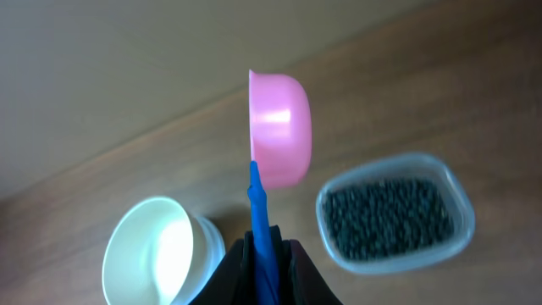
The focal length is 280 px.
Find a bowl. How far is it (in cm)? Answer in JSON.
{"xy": [417, 164], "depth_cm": 32.9}
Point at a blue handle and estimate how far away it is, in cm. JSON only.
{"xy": [266, 268], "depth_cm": 8.1}
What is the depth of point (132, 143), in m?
0.68
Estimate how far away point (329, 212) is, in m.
0.34
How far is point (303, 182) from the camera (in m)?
0.45
